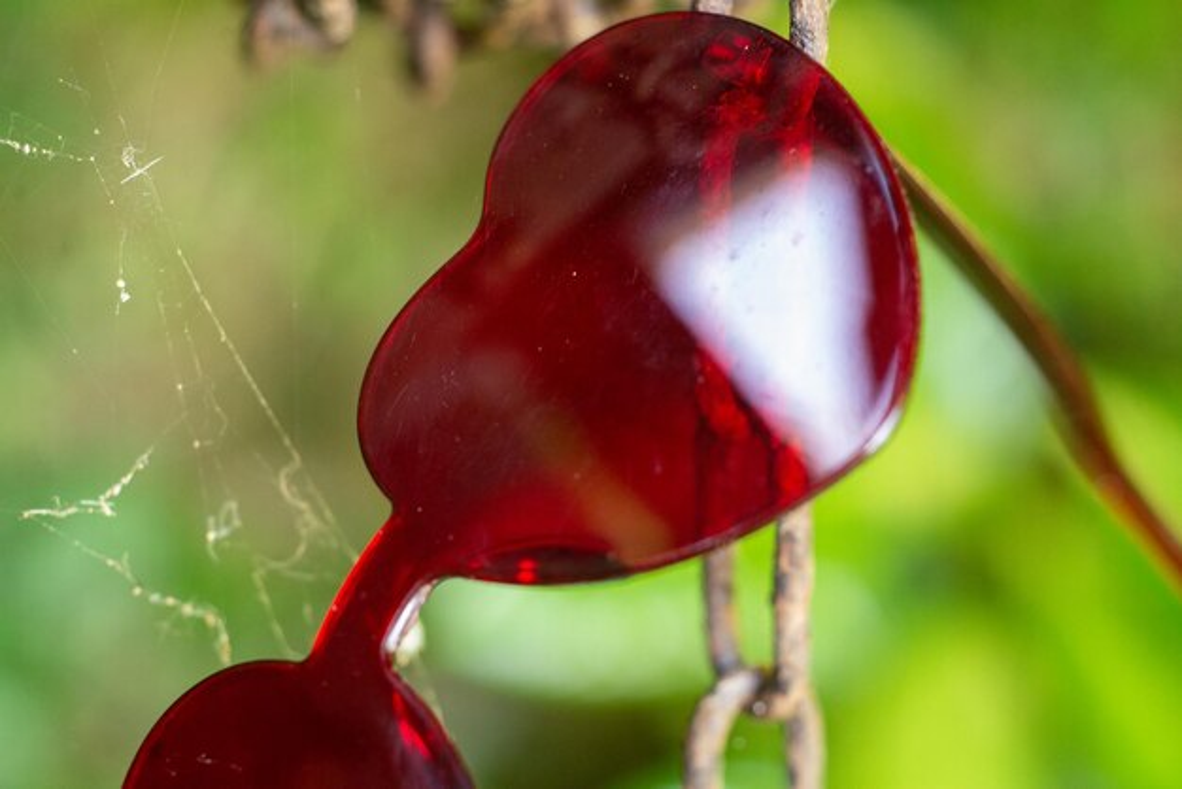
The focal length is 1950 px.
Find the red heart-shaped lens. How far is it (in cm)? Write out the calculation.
Pixel: (650, 314)
Edge pixels: (446, 569), (837, 87)
Apparent size = sqrt((837 - 446)**2 + (569 - 87)**2) = 621 px
Physical size ~ 5.8 cm
Depth = focal length * physical size / apparent size = 1950 * 5.8 / 621 = 18.2 cm
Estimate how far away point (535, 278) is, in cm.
18.6
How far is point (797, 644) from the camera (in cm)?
20.5
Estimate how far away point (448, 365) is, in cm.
18.6
